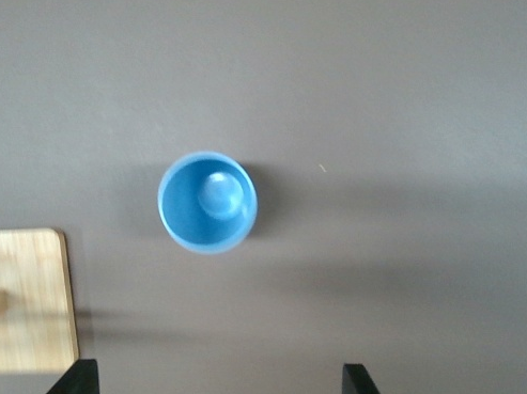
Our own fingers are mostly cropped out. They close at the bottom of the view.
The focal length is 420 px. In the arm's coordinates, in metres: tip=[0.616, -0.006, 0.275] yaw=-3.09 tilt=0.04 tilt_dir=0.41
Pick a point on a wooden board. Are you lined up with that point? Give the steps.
Wooden board: at (33, 337)
Where the gripper would land: (248, 261)
Offset right in the image ≈ -0.239 m
Offset up in the image ≈ -0.081 m
Image right, in the arm's axes = (cos(yaw), sin(yaw)) = (cos(-3.09), sin(-3.09)) = (-0.999, -0.052)
Image up, in the arm's axes = (-sin(yaw), cos(yaw)) = (0.052, -0.999)
Move = offset right * image right + offset up * image up = -0.239 * (-0.999, -0.052) + (-0.081) * (0.052, -0.999) = (0.235, 0.093) m
Goal = tip + move = (0.616, -0.006) + (0.235, 0.093) = (0.851, 0.087) m
Length of the move = sqrt(0.235^2 + 0.093^2) = 0.253 m
Lined up (within 0.02 m)? 0.253 >= 0.02, so no
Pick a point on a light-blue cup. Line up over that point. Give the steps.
Light-blue cup: at (206, 192)
Where the gripper would land: (248, 261)
Offset right in the image ≈ -0.041 m
Offset up in the image ≈ 0.074 m
Image right, in the arm's axes = (cos(yaw), sin(yaw)) = (cos(-3.09), sin(-3.09)) = (-0.999, -0.052)
Image up, in the arm's axes = (-sin(yaw), cos(yaw)) = (0.052, -0.999)
Move = offset right * image right + offset up * image up = -0.041 * (-0.999, -0.052) + 0.074 * (0.052, -0.999) = (0.045, -0.072) m
Goal = tip + move = (0.616, -0.006) + (0.045, -0.072) = (0.661, -0.078) m
Length of the move = sqrt(0.045^2 + (-0.072)^2) = 0.085 m
Lined up to begin with (within 0.02 m)? 0.085 >= 0.02, so no
